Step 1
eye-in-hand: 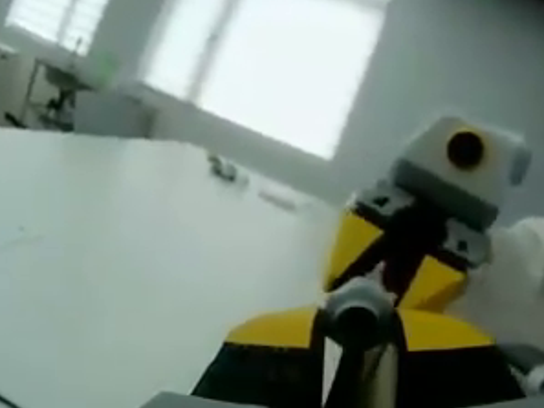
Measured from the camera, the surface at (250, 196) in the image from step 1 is 166cm away.
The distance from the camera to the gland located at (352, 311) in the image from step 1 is 11cm.
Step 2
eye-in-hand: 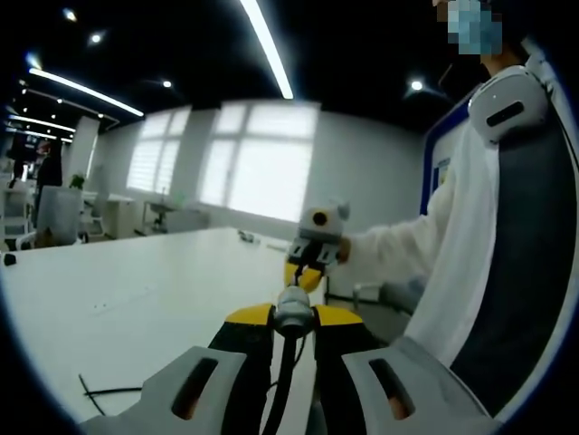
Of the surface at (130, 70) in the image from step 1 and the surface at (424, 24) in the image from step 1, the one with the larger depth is the surface at (130, 70) in the image from step 1.
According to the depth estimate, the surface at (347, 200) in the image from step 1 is 257cm from the camera.
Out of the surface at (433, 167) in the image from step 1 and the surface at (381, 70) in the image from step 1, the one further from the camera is the surface at (381, 70) in the image from step 1.
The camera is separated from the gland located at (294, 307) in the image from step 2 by 9cm.
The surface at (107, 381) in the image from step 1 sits 42cm from the camera.
